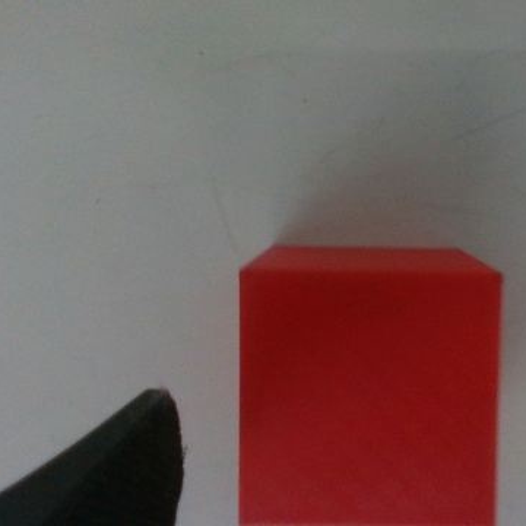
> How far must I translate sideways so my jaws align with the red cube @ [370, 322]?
left: 0.002 m
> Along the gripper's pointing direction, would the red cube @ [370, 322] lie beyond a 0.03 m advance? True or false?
false
